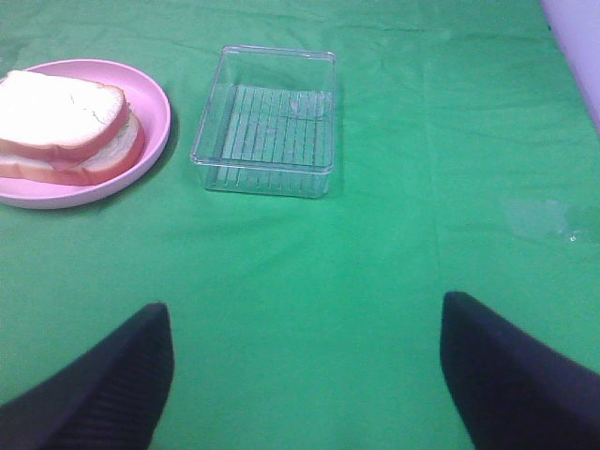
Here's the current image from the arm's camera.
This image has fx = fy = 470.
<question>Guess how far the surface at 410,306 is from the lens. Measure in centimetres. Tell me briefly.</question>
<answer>Around 39.1 cm.</answer>
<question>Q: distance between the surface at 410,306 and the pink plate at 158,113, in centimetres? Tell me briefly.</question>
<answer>Looks like 32.3 cm.</answer>
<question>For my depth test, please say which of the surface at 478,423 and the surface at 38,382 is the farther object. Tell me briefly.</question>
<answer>The farther one is the surface at 38,382.</answer>
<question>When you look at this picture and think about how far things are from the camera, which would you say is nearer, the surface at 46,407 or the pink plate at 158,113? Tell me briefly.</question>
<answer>It looks like the surface at 46,407 is nearer.</answer>
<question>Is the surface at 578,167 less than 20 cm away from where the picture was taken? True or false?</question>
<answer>False.</answer>
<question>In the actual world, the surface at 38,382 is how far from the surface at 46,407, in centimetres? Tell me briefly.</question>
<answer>My estimate is 32.0 cm.</answer>
